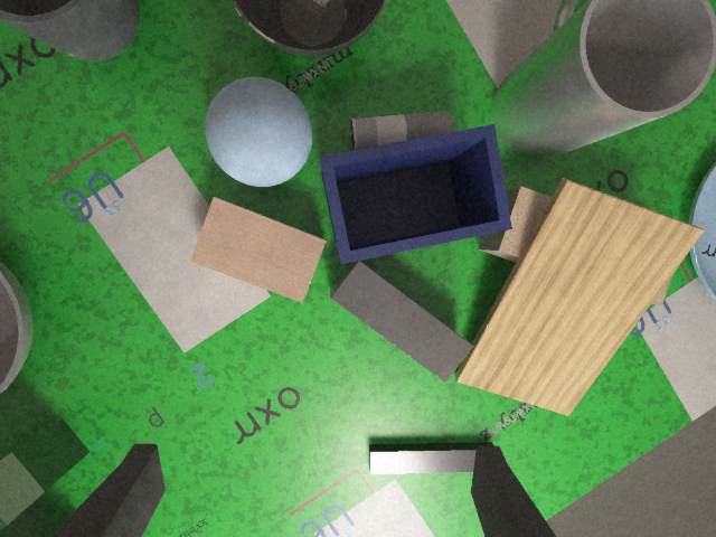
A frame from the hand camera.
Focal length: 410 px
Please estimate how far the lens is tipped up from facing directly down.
6°.
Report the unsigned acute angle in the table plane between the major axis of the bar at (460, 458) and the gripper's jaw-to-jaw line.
0°.
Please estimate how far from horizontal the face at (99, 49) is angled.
83°.
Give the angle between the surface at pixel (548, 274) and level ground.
22°.
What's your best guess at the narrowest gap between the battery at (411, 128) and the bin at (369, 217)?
0.3 inches.
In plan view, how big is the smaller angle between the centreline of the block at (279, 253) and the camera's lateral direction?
21°.
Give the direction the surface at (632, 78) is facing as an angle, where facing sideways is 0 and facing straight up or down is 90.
0°.
